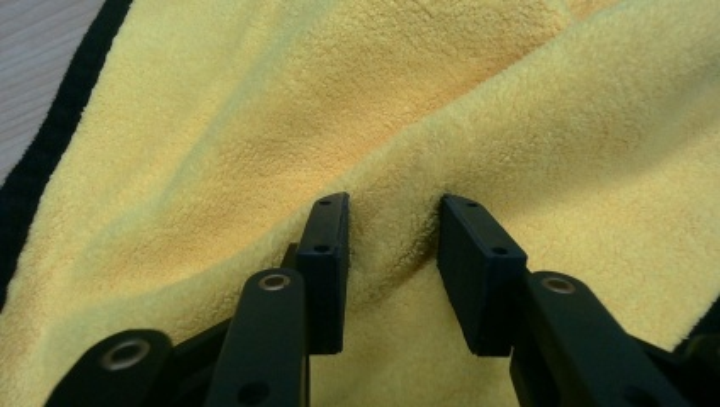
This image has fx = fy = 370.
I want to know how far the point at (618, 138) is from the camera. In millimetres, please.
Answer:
113 mm
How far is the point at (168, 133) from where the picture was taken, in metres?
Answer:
0.124 m
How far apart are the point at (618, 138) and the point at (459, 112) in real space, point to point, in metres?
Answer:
0.052 m
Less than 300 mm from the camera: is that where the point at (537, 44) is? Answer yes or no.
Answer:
yes
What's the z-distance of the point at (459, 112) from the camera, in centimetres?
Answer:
10.7 cm
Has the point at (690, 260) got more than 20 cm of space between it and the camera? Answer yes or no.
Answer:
no
